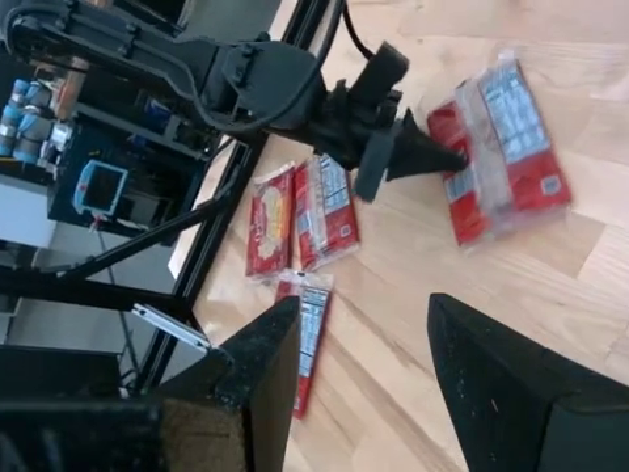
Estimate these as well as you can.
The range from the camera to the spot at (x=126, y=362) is 326.3 cm.
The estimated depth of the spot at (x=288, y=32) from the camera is 75.4 cm.
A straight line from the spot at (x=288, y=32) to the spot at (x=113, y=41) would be 43.2 cm long.
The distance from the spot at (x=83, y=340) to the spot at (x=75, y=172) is 201.3 cm.
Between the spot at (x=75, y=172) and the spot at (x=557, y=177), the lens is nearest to the spot at (x=557, y=177).
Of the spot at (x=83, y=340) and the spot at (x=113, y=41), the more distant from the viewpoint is the spot at (x=83, y=340).
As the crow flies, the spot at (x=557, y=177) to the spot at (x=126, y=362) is 349.5 cm.
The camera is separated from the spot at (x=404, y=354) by 42.7 cm.
